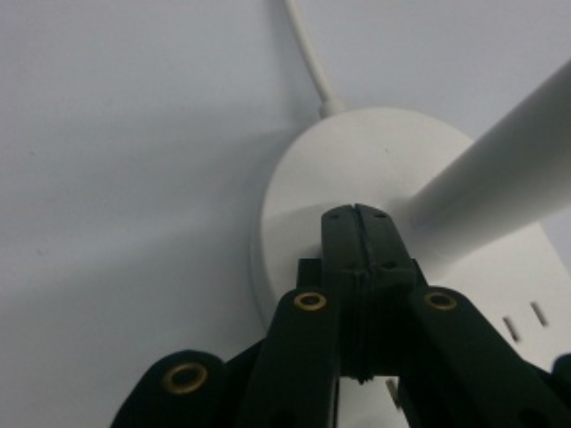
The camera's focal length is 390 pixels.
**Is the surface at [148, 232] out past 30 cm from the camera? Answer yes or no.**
No.

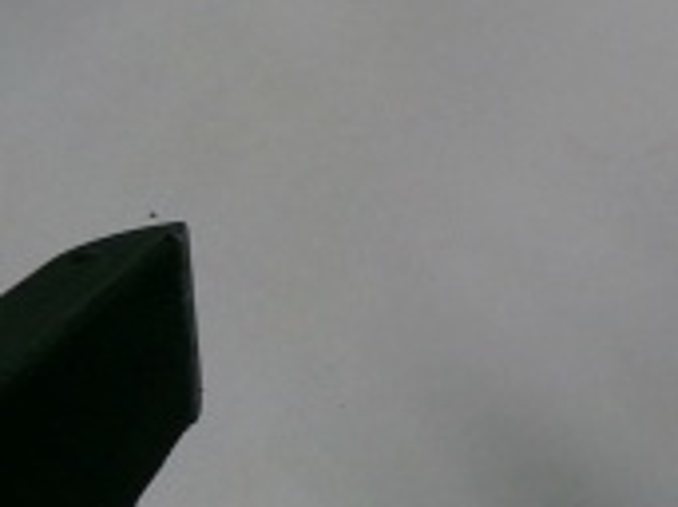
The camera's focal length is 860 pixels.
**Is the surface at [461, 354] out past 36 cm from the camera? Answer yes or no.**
No.

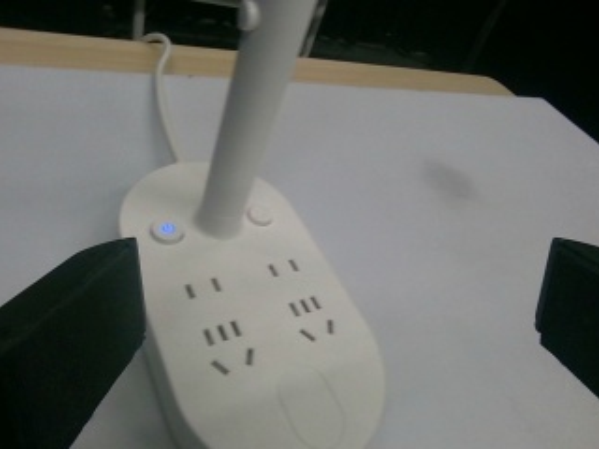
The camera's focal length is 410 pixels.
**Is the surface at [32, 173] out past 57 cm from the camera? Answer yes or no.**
No.

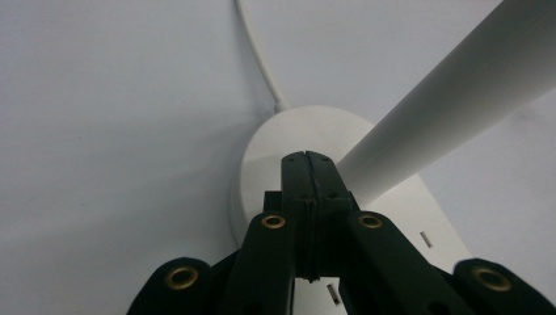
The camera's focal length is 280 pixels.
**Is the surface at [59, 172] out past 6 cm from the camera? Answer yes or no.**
Yes.

